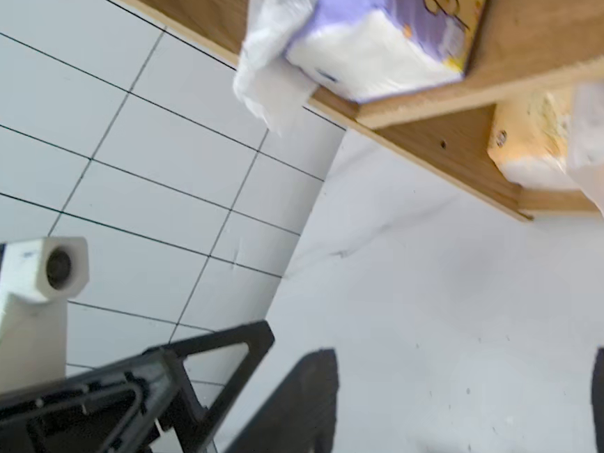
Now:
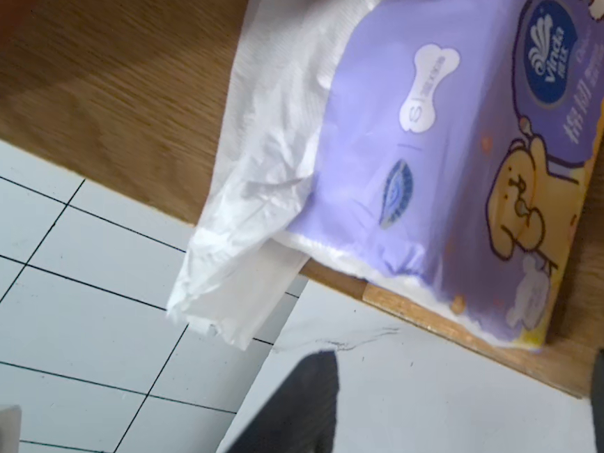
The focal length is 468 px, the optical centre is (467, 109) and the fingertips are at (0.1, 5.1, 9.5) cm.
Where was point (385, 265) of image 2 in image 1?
[364, 9]
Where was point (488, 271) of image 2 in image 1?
[424, 17]
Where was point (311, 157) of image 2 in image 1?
out of view
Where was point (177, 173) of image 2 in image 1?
[224, 21]
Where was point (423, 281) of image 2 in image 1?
[385, 13]
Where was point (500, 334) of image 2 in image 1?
[434, 56]
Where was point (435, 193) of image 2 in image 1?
out of view
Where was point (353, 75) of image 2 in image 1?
out of view
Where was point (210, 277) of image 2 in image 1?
[261, 55]
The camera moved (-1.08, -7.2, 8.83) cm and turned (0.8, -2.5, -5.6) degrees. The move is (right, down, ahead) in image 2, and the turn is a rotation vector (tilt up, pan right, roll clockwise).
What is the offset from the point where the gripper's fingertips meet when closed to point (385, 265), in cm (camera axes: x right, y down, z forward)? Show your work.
In image 1: (364, 9)
Lens distortion: small, but non-square pixels can throw off triangulation
Depth ~ 10.5 cm
Right of the camera ~ -1.8 cm
Down from the camera ~ 3.2 cm
Offset = (right, down, depth) - fingertips = (-1.8, 3.2, 10.5) - (0.1, 5.1, 9.5) = (-1.9, -1.9, 1.0) cm
Would closing now pinch that exact spot? no
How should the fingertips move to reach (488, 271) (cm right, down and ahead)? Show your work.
In image 1: (424, 17)
Lens distortion: small, but non-square pixels can throw off triangulation
Depth ~ 11.0 cm
Right of the camera ~ 0.5 cm
Down from the camera ~ 3.5 cm
Offset = (right, down, depth) - fingertips = (0.5, 3.5, 11.0) - (0.1, 5.1, 9.5) = (0.4, -1.6, 1.5) cm
Would closing now pinch that exact spot? no
